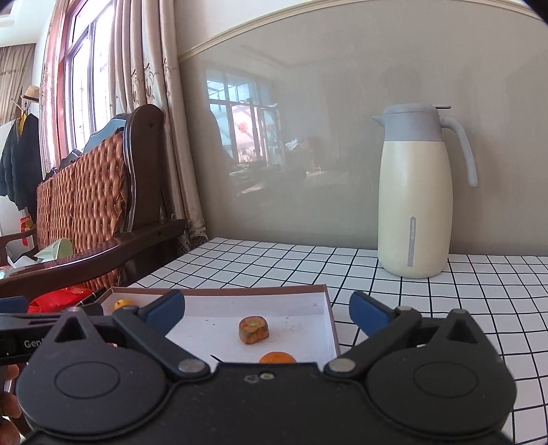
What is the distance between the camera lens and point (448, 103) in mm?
343

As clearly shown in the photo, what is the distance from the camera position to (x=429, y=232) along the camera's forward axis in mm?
321

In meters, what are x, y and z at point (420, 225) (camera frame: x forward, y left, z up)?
(0.322, -0.218, 0.010)

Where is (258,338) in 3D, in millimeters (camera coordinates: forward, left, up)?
(274, 11, -121)

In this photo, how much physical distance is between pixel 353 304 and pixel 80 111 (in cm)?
209.5

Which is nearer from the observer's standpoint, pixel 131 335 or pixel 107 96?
pixel 131 335

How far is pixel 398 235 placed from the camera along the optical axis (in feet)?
1.145

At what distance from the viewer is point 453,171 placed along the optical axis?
0.378m

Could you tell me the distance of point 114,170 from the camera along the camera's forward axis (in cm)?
58.1

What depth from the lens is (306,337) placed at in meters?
0.275

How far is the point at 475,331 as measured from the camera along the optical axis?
0.203 ft

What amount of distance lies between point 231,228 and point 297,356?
478 mm

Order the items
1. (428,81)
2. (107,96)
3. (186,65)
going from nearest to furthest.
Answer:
(428,81)
(186,65)
(107,96)

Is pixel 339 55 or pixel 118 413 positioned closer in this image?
pixel 118 413

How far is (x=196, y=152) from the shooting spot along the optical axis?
0.665 meters

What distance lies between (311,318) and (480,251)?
39.0 cm

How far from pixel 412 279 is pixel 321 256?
0.184 meters

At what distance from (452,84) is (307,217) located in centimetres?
43.2

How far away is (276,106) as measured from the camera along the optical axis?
0.519 m

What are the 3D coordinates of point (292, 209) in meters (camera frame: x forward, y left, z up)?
(0.578, -0.055, 0.052)

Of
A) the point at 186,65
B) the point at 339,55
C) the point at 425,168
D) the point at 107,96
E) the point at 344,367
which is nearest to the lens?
the point at 344,367

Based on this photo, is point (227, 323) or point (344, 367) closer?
point (344, 367)

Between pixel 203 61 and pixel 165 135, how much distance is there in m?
0.232
